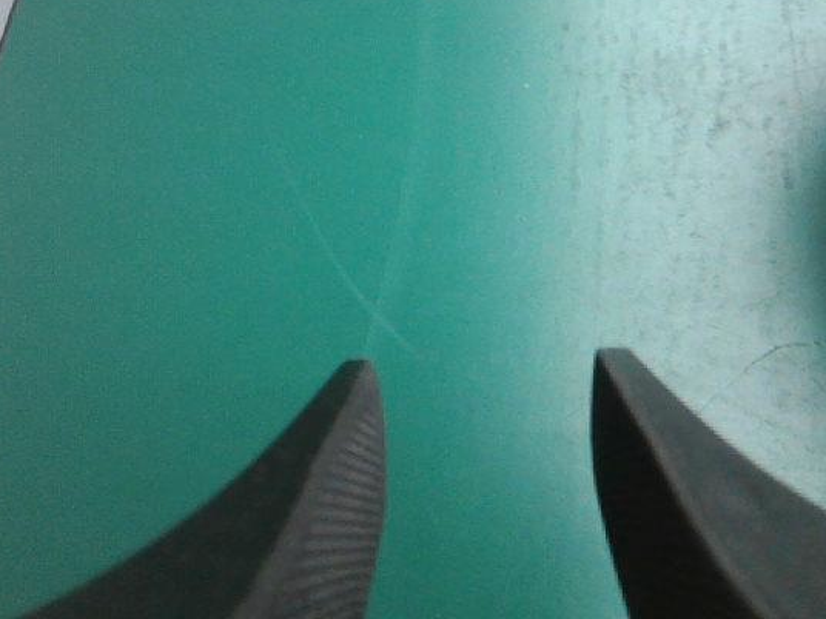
Which direction, left or right, aligns the end effector with the teal-green cover @ (221, 110)?
=> Left for the teal-green cover @ (221, 110).
How far is the teal-green cover @ (221, 110) in front of your fingers, counting only the direction they point in millimeters?
=> About 230 millimeters, forward only.
